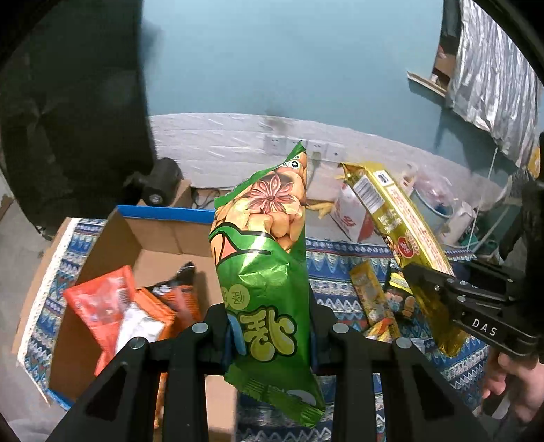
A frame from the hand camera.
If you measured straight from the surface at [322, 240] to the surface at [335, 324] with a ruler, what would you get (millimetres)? 316mm.
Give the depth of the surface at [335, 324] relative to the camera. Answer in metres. 0.077m.
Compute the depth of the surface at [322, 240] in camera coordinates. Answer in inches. 15.2in.
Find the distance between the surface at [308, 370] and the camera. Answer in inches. 2.8in.
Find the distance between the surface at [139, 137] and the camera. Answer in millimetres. 697mm.
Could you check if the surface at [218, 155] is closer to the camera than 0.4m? No.
